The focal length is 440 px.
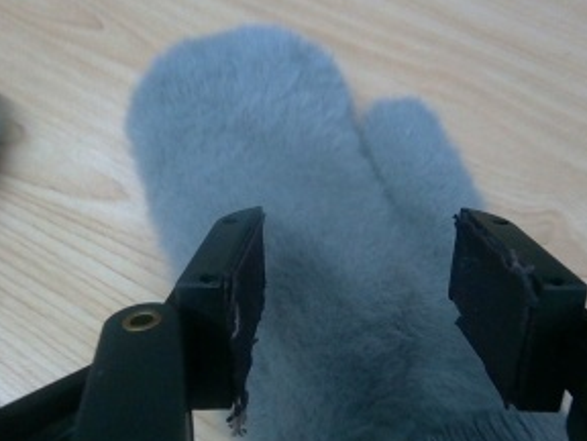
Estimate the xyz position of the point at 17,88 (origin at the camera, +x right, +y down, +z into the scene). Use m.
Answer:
(-0.115, -0.055, 0.190)

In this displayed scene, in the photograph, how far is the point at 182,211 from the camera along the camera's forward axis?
0.15m

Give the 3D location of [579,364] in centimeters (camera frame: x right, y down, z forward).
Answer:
(4.5, 2.3, 6.7)

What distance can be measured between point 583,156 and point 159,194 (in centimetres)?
17.1

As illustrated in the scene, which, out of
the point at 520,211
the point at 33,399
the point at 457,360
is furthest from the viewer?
the point at 520,211

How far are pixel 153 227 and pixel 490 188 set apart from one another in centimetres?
12.9

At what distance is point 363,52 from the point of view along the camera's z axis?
20.4 cm

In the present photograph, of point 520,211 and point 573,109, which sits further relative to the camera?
point 573,109

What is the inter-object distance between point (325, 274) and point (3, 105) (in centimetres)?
15.2

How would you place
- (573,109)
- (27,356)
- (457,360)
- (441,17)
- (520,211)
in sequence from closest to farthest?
(457,360), (27,356), (520,211), (573,109), (441,17)

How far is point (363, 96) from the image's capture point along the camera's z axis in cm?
19.1

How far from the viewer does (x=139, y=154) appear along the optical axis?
0.17m

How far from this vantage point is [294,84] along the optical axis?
172 millimetres

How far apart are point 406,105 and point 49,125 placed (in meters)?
0.14

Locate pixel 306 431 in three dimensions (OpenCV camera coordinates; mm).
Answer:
(3, 51, 106)

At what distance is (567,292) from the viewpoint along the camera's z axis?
6.7 centimetres

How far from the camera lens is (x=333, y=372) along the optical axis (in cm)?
11.4

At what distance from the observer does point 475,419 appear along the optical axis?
10.4cm

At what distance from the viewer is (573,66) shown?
203 millimetres

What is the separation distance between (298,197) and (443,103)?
0.09 metres

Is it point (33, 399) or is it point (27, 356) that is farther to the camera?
point (27, 356)

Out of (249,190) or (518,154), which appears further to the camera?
(518,154)

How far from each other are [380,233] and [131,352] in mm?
101
